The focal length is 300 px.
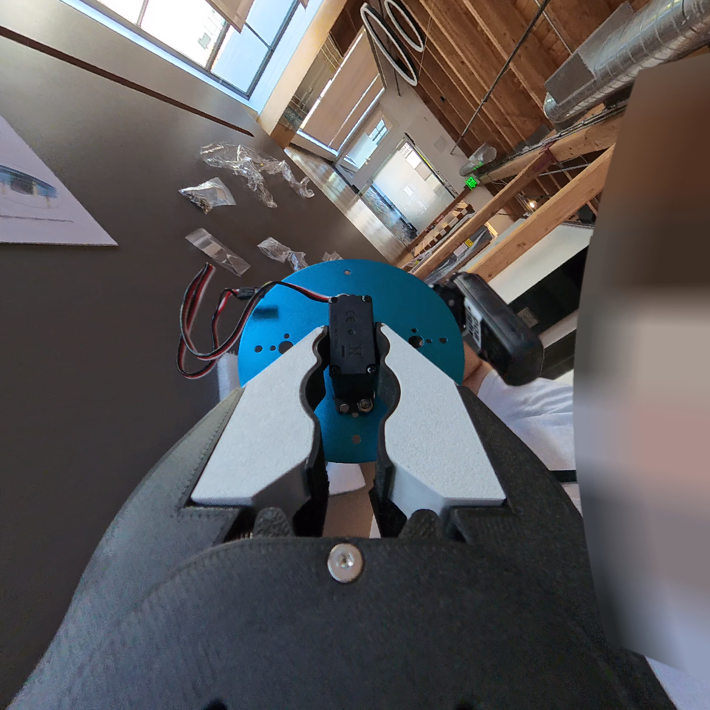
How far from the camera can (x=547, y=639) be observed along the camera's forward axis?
4.2cm

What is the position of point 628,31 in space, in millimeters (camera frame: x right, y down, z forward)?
(1670, -1972, 1819)

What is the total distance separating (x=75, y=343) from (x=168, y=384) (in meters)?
0.055

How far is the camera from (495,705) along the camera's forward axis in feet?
0.121

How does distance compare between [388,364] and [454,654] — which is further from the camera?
[388,364]

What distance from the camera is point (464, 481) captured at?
0.219ft

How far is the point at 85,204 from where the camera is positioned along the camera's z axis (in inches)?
9.76

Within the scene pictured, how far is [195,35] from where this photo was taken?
12.588ft

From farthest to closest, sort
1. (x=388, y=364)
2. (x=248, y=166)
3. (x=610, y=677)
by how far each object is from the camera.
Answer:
(x=248, y=166) > (x=388, y=364) > (x=610, y=677)

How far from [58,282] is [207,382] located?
4.35 inches

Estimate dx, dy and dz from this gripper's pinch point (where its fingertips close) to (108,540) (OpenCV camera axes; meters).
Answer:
(-0.047, 0.050, -0.095)

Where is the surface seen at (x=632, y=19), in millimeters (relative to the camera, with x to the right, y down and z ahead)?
(1688, -2046, 1814)

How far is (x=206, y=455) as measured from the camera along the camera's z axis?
0.073m

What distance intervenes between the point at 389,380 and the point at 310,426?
0.112ft

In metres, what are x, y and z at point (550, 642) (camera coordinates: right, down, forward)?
(0.027, 0.040, 0.042)

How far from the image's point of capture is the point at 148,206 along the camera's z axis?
304 mm

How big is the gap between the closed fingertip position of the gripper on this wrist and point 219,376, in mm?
139

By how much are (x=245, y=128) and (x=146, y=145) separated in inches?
19.34

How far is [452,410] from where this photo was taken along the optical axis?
0.086 meters

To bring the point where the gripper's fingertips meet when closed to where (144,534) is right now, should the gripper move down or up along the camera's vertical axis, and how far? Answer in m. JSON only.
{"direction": "down", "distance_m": 0.049}

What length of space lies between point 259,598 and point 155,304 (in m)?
0.250

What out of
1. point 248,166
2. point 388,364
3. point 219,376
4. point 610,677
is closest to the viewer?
point 610,677

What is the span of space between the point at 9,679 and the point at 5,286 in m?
0.186

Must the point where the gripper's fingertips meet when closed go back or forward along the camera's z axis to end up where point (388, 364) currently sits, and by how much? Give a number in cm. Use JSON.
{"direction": "back", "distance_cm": 4.8}

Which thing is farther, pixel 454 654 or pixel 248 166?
pixel 248 166

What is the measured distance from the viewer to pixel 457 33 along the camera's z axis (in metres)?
4.424

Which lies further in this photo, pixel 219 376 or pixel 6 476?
pixel 219 376
